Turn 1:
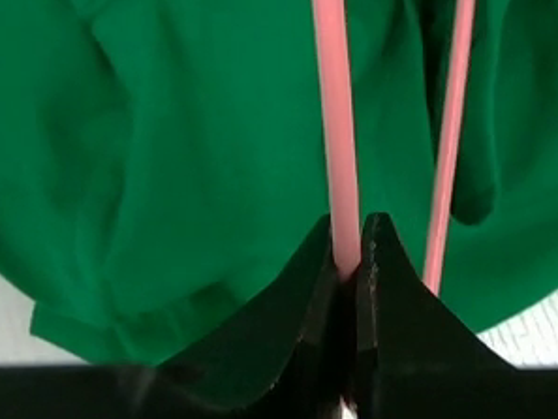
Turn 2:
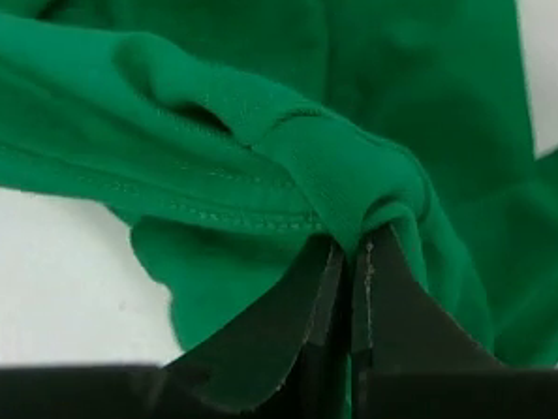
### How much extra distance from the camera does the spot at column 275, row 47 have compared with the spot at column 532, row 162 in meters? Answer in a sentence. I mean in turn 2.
The range offset of the spot at column 275, row 47 beyond the spot at column 532, row 162 is 0.069 meters.

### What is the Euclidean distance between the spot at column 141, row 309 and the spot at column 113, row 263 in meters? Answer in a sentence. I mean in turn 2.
The distance from the spot at column 141, row 309 to the spot at column 113, row 263 is 0.032 meters.

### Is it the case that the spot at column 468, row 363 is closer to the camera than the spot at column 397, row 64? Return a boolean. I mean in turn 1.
True

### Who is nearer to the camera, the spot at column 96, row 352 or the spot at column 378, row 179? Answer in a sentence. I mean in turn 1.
The nearer to the camera, of the spot at column 96, row 352 and the spot at column 378, row 179, is the spot at column 378, row 179.

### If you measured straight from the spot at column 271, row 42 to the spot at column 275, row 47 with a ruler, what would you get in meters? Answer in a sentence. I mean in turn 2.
The segment joining the spot at column 271, row 42 and the spot at column 275, row 47 has a length of 0.004 meters.

